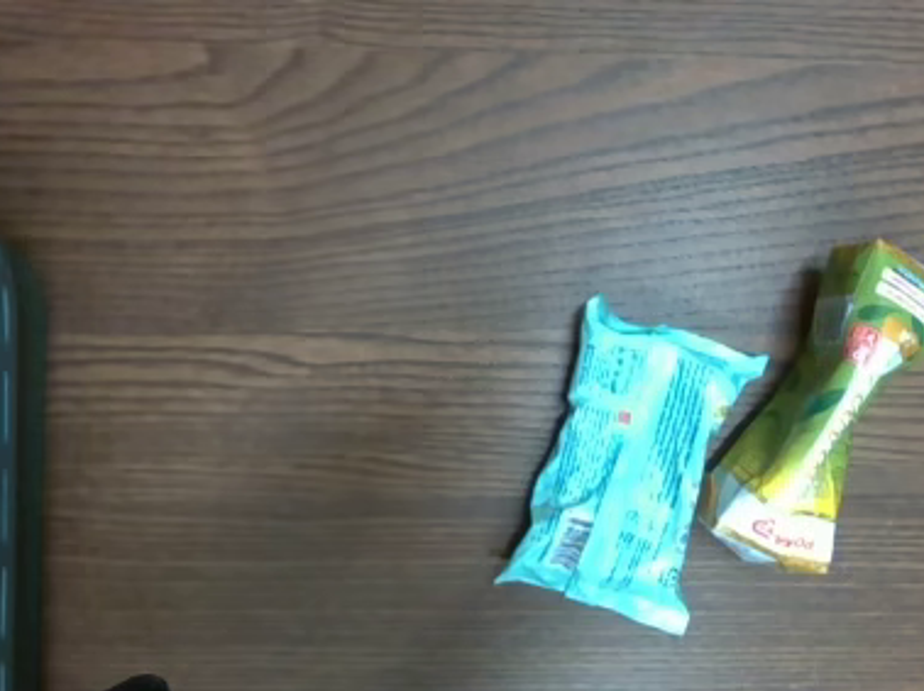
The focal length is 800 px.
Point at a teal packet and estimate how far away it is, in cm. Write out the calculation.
Position in the image: (658, 382)
Opposite edges: (591, 605), (680, 330)
Size in the image = √((680 − 591)² + (605 − 330)²) = 289 px
Physical size ≈ 12.1 cm
Depth = focal length × physical size ÷ size in the image = 800 × 12.1 ÷ 289 = 33.5 cm
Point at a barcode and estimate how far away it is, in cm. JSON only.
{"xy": [575, 528], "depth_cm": 32.9}
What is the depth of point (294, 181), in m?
0.339
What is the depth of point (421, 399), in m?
0.348
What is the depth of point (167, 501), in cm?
34.3
